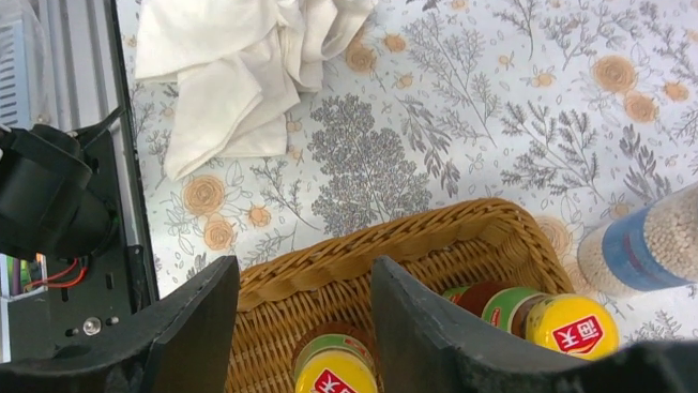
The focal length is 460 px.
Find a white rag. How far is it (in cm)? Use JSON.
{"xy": [258, 10], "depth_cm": 38.7}
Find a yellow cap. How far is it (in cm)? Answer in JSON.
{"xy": [570, 326], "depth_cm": 18.3}
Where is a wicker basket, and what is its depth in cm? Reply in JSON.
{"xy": [472, 242], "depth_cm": 38.1}
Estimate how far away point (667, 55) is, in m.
0.441
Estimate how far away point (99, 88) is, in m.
0.470
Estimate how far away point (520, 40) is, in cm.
45.6
